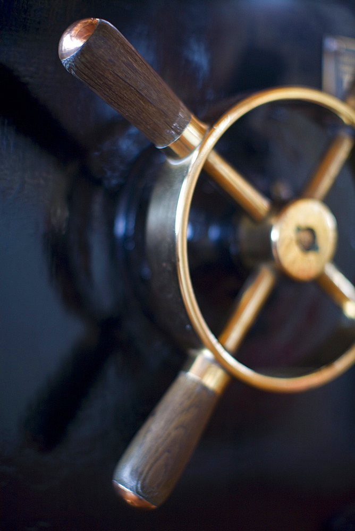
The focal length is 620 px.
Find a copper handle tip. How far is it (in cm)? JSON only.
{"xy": [132, 497], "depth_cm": 40.7}
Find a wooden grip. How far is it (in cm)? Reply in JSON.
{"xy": [164, 443], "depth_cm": 42.2}
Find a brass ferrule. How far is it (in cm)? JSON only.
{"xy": [208, 371], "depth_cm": 44.3}
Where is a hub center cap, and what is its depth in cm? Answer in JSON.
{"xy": [304, 238], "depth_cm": 48.4}
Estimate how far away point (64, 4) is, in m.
0.472
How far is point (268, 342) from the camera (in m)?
0.571
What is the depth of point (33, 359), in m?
0.474
